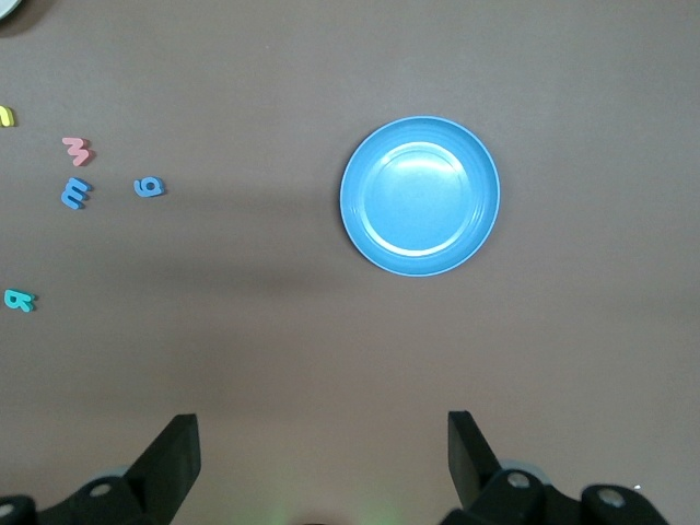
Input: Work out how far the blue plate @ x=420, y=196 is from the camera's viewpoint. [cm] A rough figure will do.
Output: Its depth is about 54 cm.
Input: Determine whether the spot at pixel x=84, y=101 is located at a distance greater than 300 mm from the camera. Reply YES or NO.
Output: YES
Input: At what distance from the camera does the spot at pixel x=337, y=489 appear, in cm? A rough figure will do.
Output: Its depth is about 66 cm.
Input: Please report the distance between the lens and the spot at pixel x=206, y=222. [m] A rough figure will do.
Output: 0.55 m.
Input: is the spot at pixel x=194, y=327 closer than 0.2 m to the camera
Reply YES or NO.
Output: NO
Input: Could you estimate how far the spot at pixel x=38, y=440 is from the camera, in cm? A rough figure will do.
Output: 63 cm or so.
